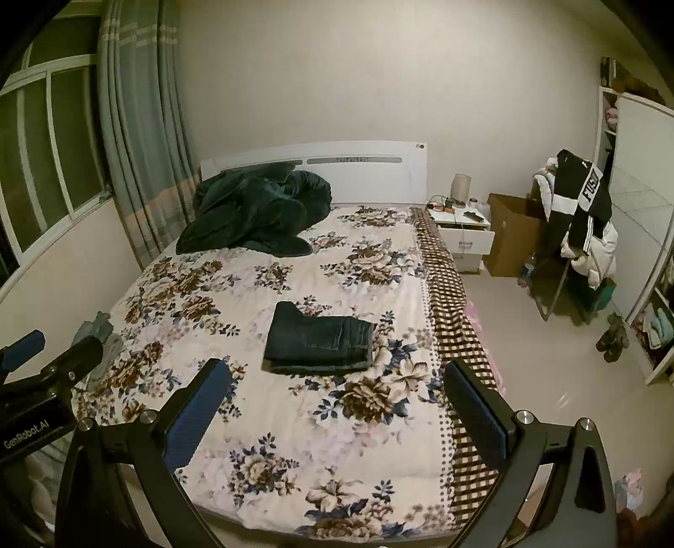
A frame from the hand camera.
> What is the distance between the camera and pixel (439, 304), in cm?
Around 92.9 centimetres.
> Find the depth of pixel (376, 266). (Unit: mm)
Roughly 1174 millimetres from the viewpoint.
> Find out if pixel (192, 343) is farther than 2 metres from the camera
Nope.
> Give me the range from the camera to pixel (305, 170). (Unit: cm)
Pixel (305, 170) sits about 176.5 centimetres away.
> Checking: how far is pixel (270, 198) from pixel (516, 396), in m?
Best guess: 1.706 metres.
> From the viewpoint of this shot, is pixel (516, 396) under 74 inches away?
Yep.
